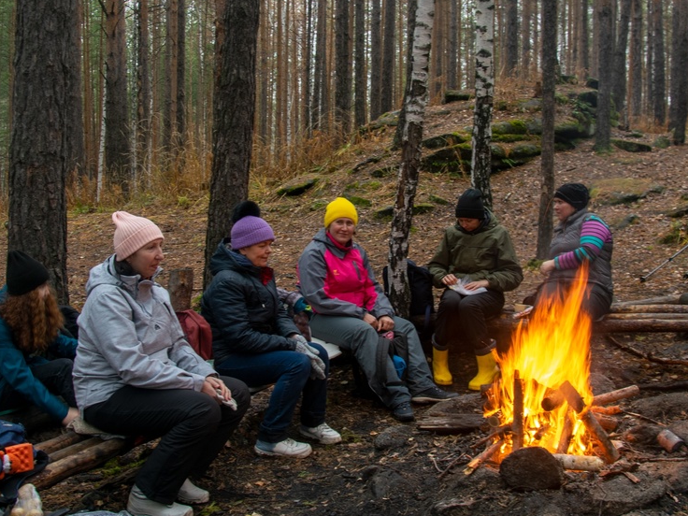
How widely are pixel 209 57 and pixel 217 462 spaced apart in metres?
35.5

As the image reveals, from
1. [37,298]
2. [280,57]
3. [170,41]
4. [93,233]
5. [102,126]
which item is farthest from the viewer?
[280,57]

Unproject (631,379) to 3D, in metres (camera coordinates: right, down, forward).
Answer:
(2.33, 0.98, 6.20)

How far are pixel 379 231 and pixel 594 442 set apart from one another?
6.77 m

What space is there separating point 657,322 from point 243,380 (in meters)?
3.52

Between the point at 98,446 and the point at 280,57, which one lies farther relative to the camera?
the point at 280,57

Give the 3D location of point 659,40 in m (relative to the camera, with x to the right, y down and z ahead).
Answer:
(9.56, -6.59, 22.94)

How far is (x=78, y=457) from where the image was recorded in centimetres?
415

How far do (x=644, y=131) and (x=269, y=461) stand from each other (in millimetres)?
18500

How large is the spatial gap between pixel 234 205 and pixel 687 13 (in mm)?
15820

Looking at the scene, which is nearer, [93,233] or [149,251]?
[149,251]

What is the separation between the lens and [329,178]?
14.1 metres

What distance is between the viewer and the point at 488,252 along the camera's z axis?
6.54m

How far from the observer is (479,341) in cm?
642

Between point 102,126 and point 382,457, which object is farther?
point 102,126

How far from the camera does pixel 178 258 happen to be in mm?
10878

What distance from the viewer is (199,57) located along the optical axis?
44.3 m

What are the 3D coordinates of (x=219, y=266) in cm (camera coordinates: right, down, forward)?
(-87, 6, 539)

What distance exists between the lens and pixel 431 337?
22.5ft

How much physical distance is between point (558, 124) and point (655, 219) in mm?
5677

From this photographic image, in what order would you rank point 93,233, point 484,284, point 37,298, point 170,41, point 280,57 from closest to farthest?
point 37,298
point 484,284
point 93,233
point 170,41
point 280,57

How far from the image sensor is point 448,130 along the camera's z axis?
14.4m

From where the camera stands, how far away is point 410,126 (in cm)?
709
